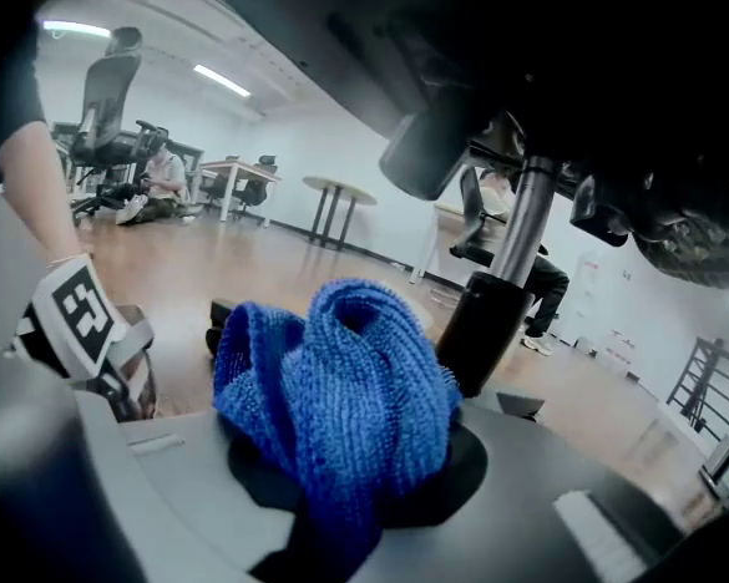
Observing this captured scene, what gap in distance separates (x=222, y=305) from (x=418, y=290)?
141.9 centimetres

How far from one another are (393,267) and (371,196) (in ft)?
3.01

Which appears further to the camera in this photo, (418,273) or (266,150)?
(266,150)

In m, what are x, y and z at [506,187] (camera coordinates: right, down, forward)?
(0.975, -0.716, 1.014)

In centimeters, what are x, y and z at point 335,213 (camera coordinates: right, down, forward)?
(-41.1, -112.2, 257.6)

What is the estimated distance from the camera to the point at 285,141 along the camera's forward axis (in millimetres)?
2676

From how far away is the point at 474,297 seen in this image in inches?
4.41

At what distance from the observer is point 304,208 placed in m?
2.75

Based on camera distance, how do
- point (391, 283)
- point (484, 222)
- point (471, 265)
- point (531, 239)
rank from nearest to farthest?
point (531, 239)
point (484, 222)
point (391, 283)
point (471, 265)

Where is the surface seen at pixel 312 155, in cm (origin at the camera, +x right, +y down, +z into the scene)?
(-84.9, -223.1, 262.0)

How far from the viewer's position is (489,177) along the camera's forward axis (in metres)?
1.06

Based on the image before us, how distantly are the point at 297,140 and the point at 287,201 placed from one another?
115.4 cm

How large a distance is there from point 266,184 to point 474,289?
351.8cm

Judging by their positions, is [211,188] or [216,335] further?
[211,188]

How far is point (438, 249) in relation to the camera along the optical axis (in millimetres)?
2352

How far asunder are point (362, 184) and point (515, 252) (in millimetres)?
2886

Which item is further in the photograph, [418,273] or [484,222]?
[418,273]

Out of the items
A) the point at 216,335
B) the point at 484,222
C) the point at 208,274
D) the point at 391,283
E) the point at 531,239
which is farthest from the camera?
the point at 391,283

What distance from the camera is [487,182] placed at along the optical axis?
1.06m

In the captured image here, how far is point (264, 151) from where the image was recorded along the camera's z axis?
109.16 inches

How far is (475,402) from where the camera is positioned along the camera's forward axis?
4.59 inches

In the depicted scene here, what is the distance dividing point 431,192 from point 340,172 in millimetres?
3013

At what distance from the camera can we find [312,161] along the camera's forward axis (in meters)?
2.63
